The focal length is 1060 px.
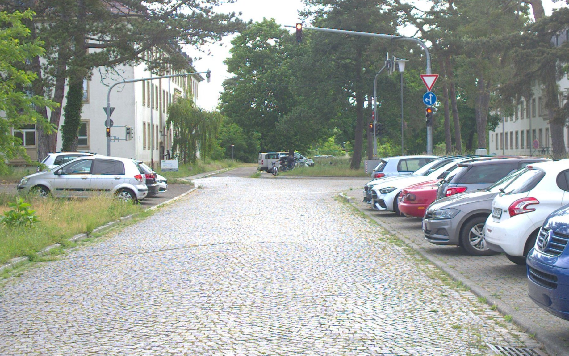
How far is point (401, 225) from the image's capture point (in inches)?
906

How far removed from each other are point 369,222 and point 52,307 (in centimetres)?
1458

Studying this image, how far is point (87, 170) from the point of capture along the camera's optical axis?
31366mm

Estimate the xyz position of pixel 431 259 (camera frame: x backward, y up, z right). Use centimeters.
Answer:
(-1617, -123, 225)

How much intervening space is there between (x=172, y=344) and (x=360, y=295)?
3.33 m

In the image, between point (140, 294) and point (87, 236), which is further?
point (87, 236)

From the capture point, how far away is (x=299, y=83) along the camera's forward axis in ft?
246

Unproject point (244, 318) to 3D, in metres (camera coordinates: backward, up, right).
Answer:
(-9.86, -1.30, -0.37)

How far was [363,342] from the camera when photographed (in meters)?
8.91

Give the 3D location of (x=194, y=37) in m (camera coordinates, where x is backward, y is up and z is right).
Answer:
(-48.52, 6.39, -4.12)

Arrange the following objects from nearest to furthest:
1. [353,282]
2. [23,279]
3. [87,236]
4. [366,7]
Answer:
[353,282] < [23,279] < [87,236] < [366,7]

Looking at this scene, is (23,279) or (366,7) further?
(366,7)

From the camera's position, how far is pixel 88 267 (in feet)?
47.9

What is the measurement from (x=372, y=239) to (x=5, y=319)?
10377 millimetres

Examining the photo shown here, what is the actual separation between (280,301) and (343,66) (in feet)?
214

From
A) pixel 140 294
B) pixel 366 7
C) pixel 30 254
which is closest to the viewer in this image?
pixel 140 294

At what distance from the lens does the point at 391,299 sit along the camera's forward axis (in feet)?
37.1

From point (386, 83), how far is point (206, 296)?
200 ft

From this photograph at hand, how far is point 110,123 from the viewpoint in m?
79.9

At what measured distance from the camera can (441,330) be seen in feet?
31.1

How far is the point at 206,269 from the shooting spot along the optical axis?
1389cm

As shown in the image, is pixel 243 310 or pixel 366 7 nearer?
pixel 243 310

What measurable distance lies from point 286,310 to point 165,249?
23.3ft
